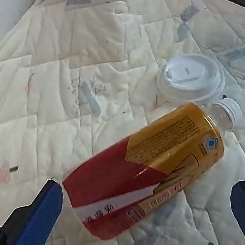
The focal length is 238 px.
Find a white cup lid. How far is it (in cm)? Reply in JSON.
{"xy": [190, 78], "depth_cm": 30.1}
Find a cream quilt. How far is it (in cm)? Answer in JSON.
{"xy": [52, 86], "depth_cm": 29.3}
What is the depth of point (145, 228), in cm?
20.8
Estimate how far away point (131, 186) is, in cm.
17.3
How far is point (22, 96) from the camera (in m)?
0.28
